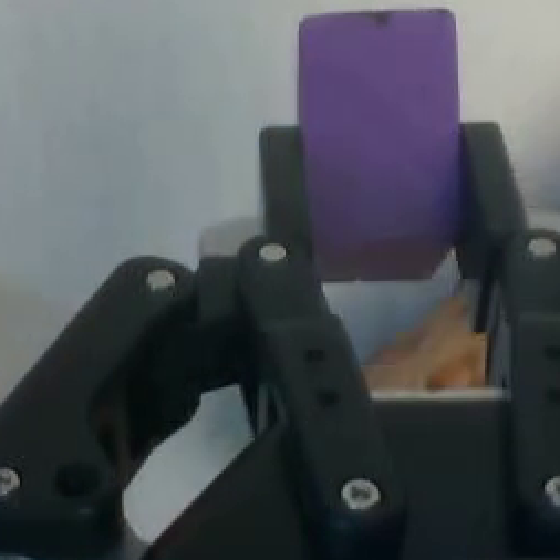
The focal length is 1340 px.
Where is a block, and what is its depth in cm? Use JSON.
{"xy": [379, 140], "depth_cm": 21.3}
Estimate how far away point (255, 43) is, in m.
0.40
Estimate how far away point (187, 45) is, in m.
0.40
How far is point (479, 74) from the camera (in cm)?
39.9
